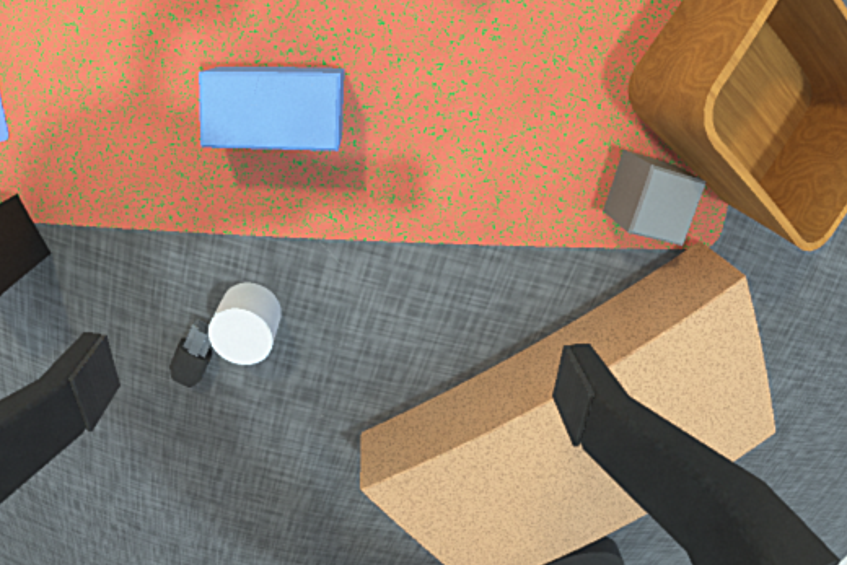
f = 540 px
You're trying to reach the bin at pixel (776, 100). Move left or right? right
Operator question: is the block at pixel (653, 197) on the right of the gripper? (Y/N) Y
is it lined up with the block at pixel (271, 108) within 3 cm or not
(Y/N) N
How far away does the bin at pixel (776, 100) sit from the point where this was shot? 21.5 cm
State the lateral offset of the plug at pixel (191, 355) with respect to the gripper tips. left 7.9 cm
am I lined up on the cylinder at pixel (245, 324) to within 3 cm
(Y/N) N
